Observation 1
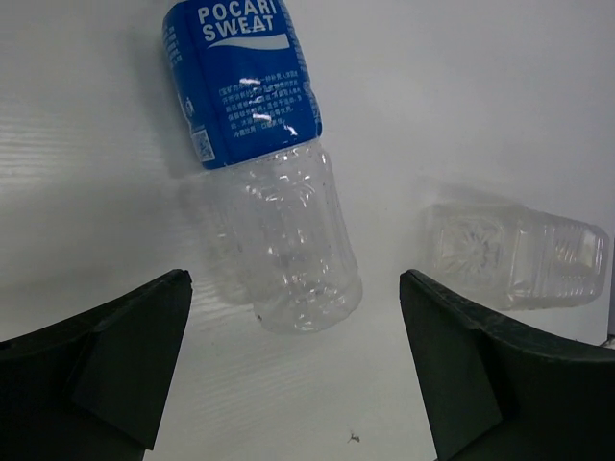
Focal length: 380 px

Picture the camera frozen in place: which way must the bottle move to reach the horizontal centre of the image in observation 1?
Left.
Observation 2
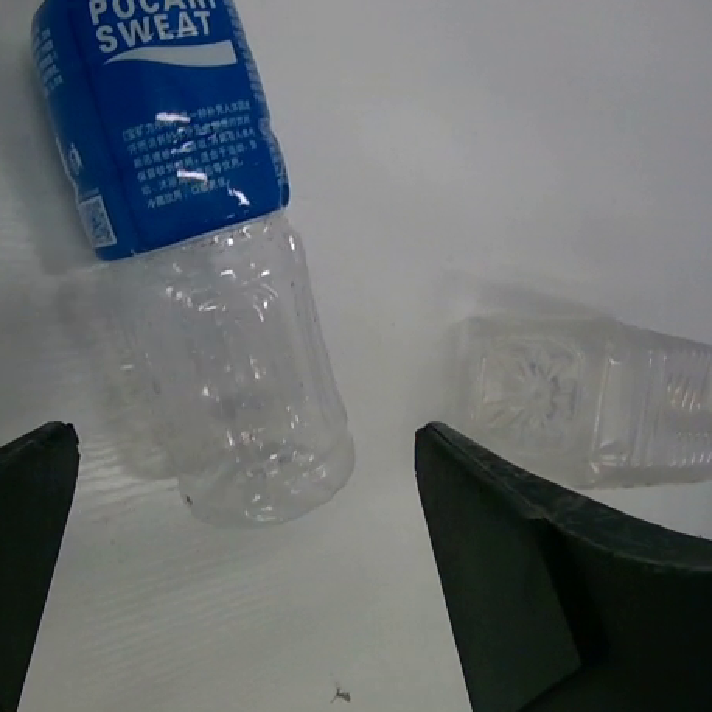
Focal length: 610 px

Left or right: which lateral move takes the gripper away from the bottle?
Left.
